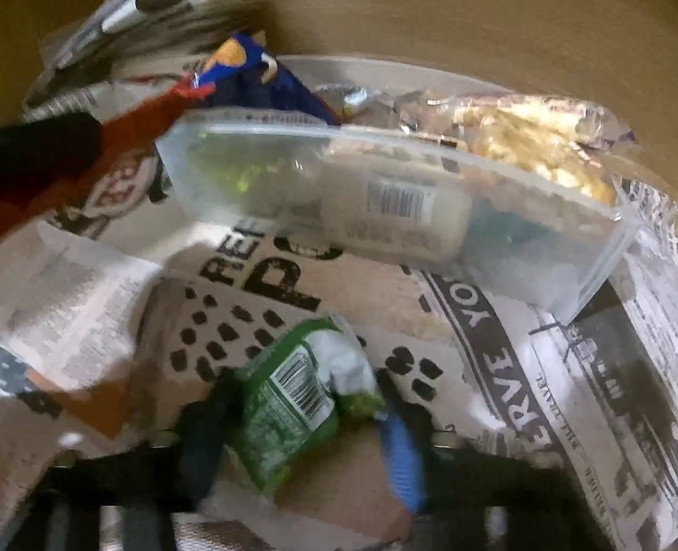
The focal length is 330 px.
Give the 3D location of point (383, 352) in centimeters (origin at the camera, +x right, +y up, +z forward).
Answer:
(2.0, -3.3, 14.1)

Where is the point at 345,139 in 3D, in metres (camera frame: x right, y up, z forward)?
(0.004, 0.056, 0.129)

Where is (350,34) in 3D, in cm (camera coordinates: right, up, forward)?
(1.9, 24.7, 27.5)

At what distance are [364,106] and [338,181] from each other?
0.103 metres

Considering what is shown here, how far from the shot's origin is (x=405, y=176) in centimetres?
13.6

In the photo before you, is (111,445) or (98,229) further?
(98,229)

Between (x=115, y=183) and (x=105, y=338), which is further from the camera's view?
(x=115, y=183)

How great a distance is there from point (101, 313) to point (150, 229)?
73 millimetres

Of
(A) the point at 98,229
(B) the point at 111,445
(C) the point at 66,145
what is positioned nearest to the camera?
(C) the point at 66,145

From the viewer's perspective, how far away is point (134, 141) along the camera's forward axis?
0.084 meters

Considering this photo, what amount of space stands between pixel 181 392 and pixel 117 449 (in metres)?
0.040

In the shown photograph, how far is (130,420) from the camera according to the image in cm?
11.1

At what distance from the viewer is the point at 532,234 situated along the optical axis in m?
0.132

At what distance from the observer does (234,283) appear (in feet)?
0.548

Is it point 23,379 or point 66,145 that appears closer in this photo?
point 66,145

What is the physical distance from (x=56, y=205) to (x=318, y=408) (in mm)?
104

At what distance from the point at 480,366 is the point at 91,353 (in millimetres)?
189

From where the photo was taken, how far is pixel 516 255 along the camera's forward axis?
145mm

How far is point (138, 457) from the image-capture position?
0.199ft

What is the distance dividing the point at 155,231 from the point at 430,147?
177 mm

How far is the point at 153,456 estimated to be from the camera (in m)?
0.062

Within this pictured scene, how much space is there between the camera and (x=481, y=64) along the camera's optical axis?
0.829 feet

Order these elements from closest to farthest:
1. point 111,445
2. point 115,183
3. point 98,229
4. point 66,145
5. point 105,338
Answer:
point 66,145 < point 111,445 < point 105,338 < point 98,229 < point 115,183
